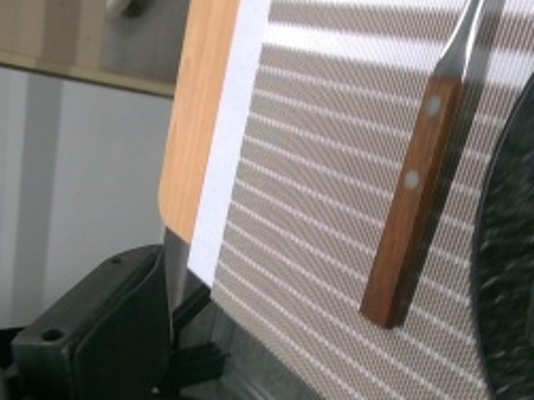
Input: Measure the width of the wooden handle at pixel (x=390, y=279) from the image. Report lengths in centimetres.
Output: 1.4 centimetres
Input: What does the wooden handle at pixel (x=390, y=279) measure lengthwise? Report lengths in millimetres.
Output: 97 millimetres
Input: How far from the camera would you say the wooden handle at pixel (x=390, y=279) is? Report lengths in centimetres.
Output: 18.3 centimetres
